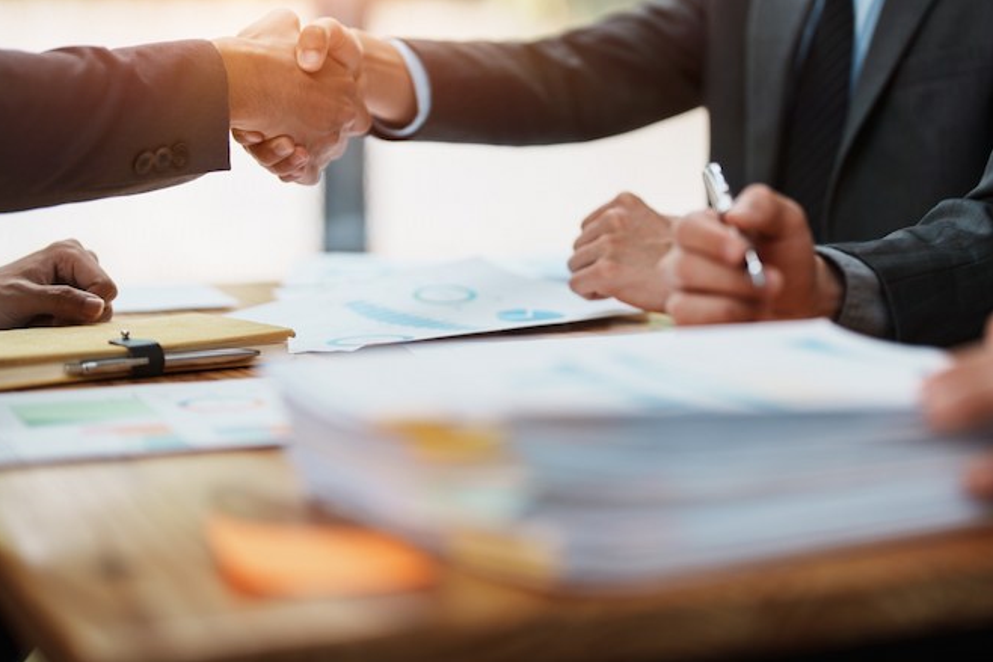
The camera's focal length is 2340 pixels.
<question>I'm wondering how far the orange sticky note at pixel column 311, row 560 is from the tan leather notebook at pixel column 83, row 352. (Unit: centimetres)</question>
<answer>37</answer>
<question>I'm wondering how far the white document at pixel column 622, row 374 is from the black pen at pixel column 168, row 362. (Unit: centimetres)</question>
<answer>37</answer>
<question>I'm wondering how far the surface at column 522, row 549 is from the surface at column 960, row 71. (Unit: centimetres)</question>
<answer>88</answer>
